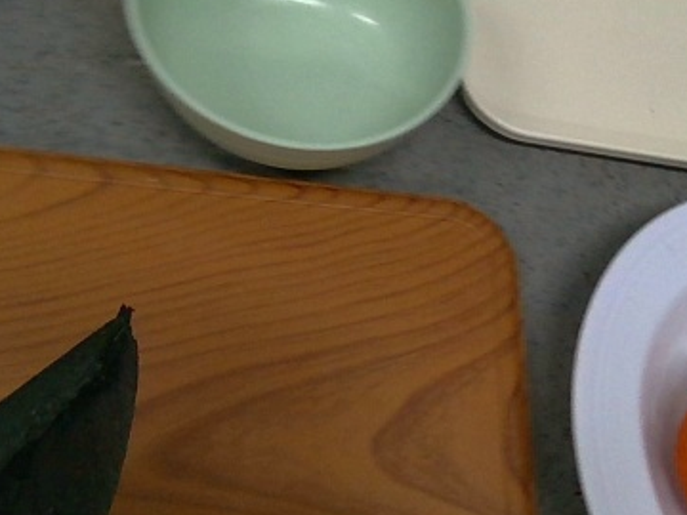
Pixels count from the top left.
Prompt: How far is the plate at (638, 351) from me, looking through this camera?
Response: about 0.291 m

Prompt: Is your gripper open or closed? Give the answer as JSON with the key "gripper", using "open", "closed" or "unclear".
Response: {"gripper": "unclear"}

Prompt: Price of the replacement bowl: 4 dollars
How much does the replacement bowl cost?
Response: 4 dollars

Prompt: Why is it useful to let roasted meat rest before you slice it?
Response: Resting helps the meat keep more of its juices when it is cut.

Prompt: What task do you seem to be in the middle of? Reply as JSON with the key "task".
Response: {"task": "unclear, possibly handling tableware or items on a table"}

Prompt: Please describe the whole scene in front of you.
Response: A brown wood-grain board or tray lies on a grey surface, with a pale green bowl beyond it and a cream-coloured tray or board at the upper right. On the right is part of a white dish with something orange in it. A dark, pointed object, probably part of my gripper, reaches in from the lower left.

